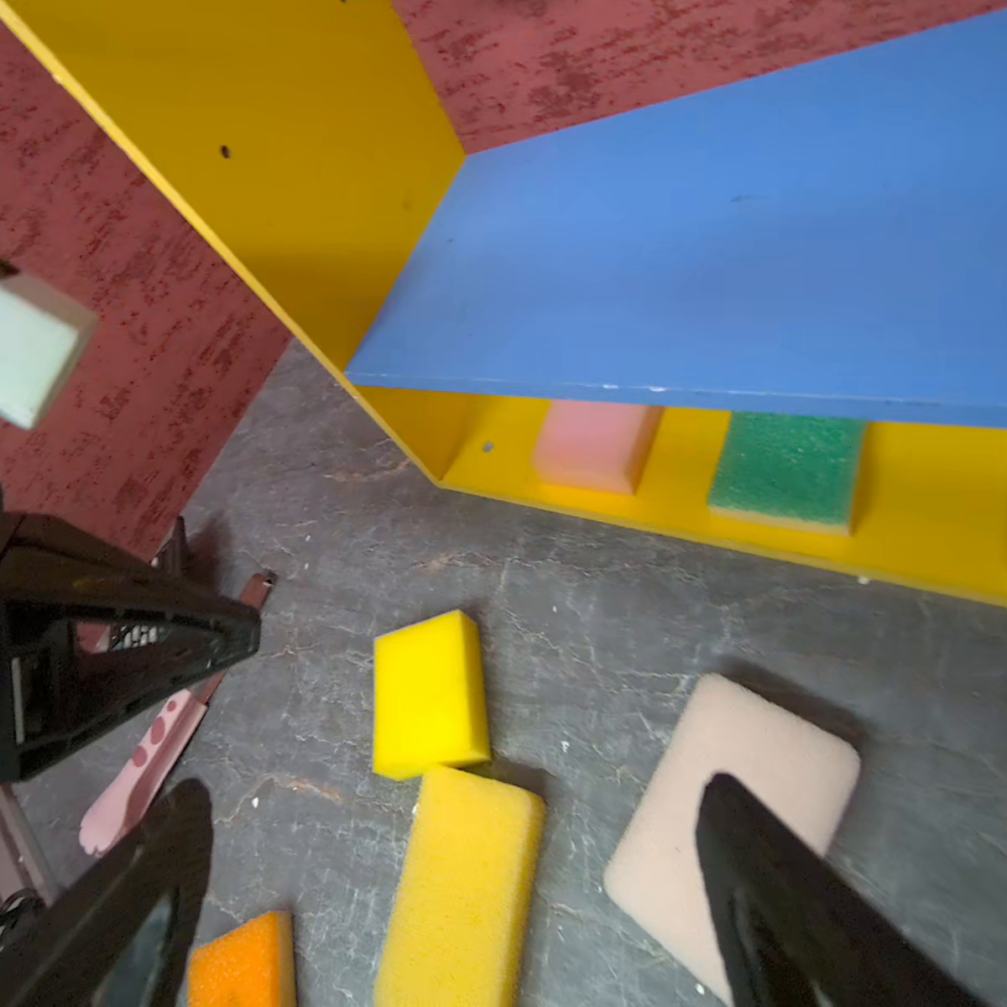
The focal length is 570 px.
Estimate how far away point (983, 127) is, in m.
0.223
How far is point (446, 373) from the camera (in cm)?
32.1
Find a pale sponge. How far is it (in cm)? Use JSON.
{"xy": [738, 736], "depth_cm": 26.7}
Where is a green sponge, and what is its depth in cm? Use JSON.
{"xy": [788, 466], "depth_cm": 31.0}
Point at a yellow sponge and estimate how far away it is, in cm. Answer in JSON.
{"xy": [452, 949], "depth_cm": 28.6}
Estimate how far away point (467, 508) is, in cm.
45.8
